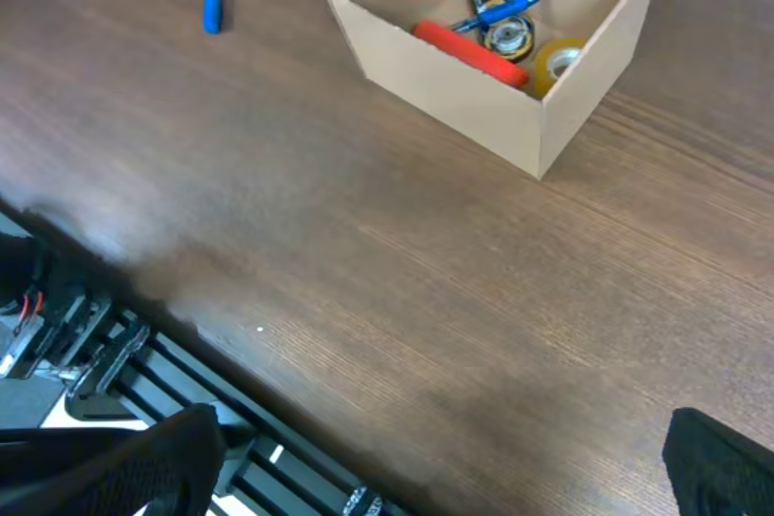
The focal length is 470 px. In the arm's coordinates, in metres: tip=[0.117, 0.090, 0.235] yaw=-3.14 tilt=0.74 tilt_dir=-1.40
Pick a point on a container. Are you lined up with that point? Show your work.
Container: pixel (492, 86)
Where the gripper would land if lowered straight down: (501, 408)
Error right in the picture ≈ 0.004 m
Error up in the picture ≈ 0.196 m
Picture right, in the arm's axes = (cos(yaw), sin(yaw)) = (cos(-3.14), sin(-3.14)) = (-1.000, -0.002)
Picture up, in the arm's axes = (-sin(yaw), cos(yaw)) = (0.002, -1.000)
Move = error right × picture right + error up × picture up = 0.004 × (-1.000, -0.002) + 0.196 × (0.002, -1.000) = (-0.004, -0.196) m
Target = tip + move = (0.117, 0.090) + (-0.004, -0.196) = (0.113, -0.106) m
Length of the move = √((-0.004)² + (-0.196)²) = 0.196 m
Lined up (within 0.02 m)? 0.196 ≥ 0.02, so no
